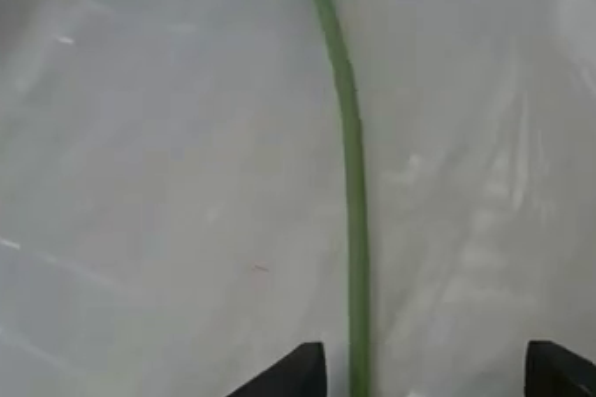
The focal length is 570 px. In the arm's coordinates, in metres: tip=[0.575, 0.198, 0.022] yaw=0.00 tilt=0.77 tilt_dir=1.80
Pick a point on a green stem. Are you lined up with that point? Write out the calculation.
Green stem: pixel (352, 215)
Where the gripper would land if it went straight down: (431, 381)
Offset right in the image ~ -0.016 m
Offset up in the image ~ 0.039 m
Image right, in the arm's axes = (cos(yaw), sin(yaw)) = (cos(0.00), sin(0.00)) = (1.000, 0.000)
Image up, in the arm's axes = (-sin(yaw), cos(yaw)) = (0.000, 1.000)
Move = offset right * image right + offset up * image up = -0.016 * (1.000, 0.000) + 0.039 * (0.000, 1.000) = (-0.016, 0.039) m
New position = tip + move = (0.575, 0.198) + (-0.016, 0.039) = (0.559, 0.237) m
Distance to move = sqrt((-0.016)**2 + 0.039**2) = 0.042 m
Lined up (within 0.02 m)? 0.042 >= 0.02, so no
